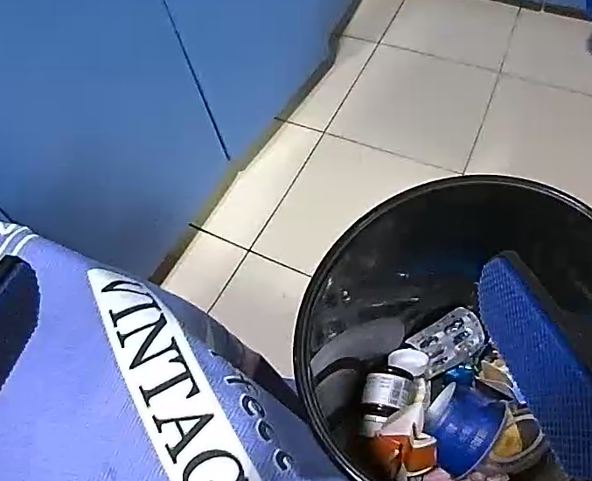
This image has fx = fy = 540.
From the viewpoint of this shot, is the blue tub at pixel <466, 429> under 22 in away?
Yes.

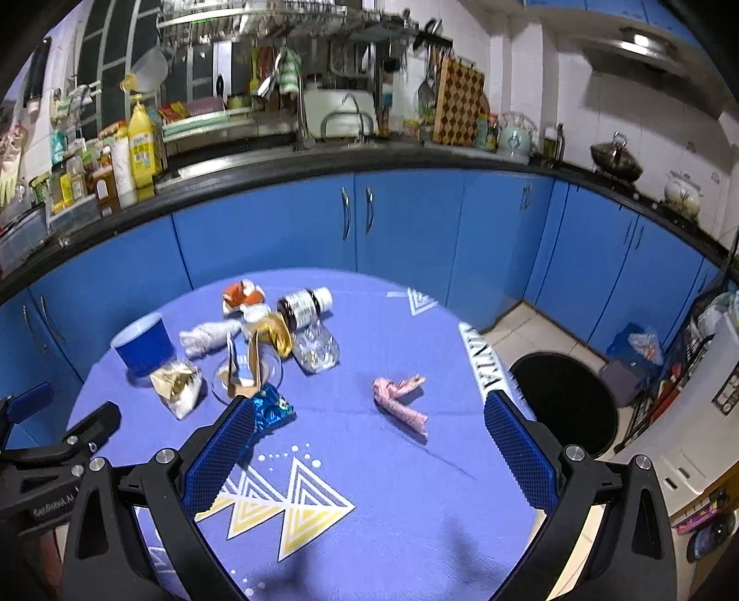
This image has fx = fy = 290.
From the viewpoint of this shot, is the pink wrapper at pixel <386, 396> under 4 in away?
No.

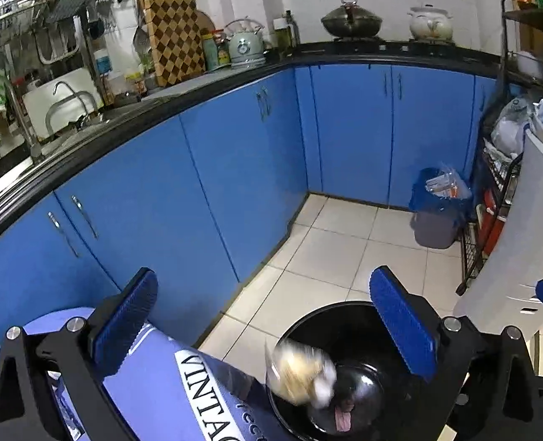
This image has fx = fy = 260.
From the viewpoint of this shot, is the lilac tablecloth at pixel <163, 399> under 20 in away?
Yes.

